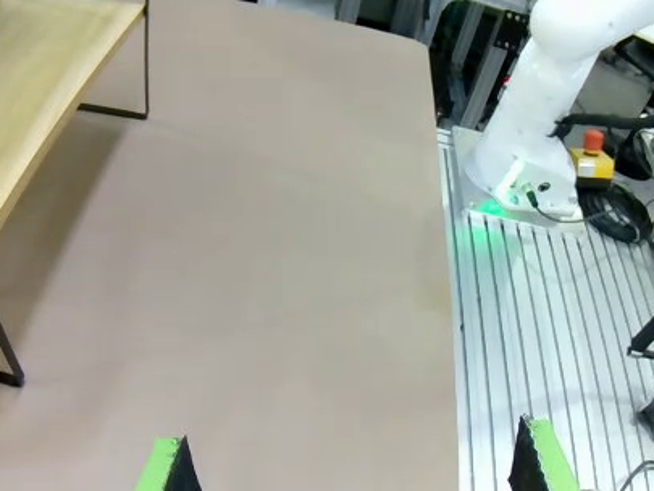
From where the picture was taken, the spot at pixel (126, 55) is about 82.2 cm away.
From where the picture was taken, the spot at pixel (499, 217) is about 96.2 cm away.
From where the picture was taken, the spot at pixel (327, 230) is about 65.8 cm away.
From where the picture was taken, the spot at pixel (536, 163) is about 92.9 cm away.
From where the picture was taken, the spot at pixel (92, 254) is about 56.6 cm away.
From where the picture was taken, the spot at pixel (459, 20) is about 250.1 cm away.
